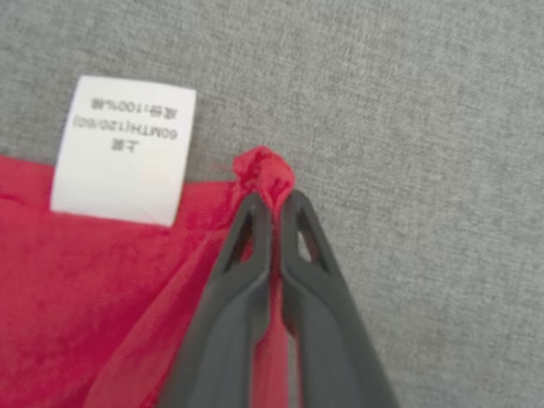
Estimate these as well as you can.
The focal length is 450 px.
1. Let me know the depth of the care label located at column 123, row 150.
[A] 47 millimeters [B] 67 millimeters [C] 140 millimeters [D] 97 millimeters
[D] 97 millimeters
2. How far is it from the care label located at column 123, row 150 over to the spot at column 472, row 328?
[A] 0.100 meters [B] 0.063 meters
[A] 0.100 meters
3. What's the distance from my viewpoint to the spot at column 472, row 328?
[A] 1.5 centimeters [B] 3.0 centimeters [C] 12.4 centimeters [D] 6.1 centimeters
[C] 12.4 centimeters
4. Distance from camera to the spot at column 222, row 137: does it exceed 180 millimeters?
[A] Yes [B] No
[B] No
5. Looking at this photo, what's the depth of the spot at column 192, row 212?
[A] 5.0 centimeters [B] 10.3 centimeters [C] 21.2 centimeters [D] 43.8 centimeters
[B] 10.3 centimeters
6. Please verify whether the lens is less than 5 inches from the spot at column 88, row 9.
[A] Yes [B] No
[A] Yes
